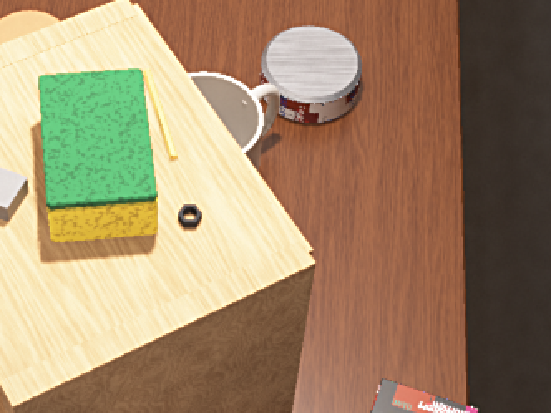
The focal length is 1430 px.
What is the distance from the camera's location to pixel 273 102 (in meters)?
1.136

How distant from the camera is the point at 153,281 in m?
0.824

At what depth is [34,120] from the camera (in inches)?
34.86

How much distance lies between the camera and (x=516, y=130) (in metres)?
1.413

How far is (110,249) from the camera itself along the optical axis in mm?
834

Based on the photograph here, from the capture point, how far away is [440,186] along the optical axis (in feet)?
3.843
